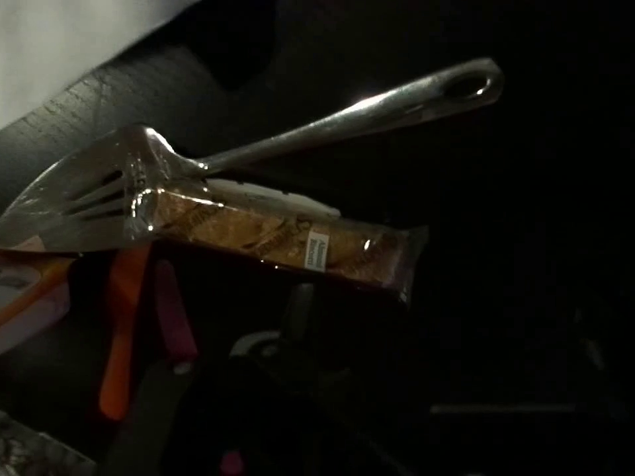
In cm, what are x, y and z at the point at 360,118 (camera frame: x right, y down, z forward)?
(2.0, -5.4, 22.0)

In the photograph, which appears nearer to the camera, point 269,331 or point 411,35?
point 411,35

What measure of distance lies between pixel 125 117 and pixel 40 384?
0.24m

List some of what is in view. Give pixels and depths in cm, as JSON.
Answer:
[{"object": "orange utensil", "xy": [120, 330], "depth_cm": 32.8}, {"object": "packet", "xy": [282, 238], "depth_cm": 24.1}, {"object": "metal spatula", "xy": [356, 121], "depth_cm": 22.1}]

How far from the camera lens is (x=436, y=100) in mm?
206

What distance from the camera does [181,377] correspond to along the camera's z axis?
10.5 cm

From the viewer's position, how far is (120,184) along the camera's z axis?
0.861 feet

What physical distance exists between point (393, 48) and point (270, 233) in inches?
4.05

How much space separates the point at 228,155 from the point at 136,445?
181 mm

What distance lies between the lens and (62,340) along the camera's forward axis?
1.172ft

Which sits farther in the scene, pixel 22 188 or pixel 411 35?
pixel 22 188

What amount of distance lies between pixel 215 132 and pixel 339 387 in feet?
0.60

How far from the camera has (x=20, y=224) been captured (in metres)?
0.27

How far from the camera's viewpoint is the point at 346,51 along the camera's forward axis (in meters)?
0.21

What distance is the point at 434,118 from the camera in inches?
8.25

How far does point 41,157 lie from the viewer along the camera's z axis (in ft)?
0.95

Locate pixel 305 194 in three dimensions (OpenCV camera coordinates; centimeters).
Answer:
(-0.5, -2.2, 24.8)

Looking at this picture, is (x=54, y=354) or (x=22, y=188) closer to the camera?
(x=22, y=188)
